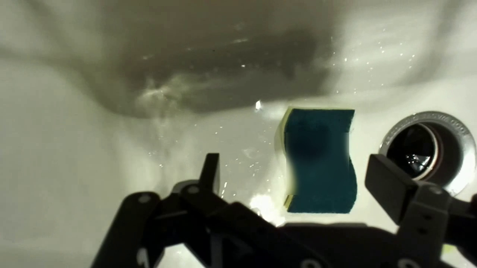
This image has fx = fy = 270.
What gripper opening do I need for the sponge at (315, 127) (mm)?
69 mm

Need the sponge at (315, 127)'s length. Measure in mm.
122 mm

Where along the depth axis is the drain at (427, 144), counting from the camera (mm)?
320 mm

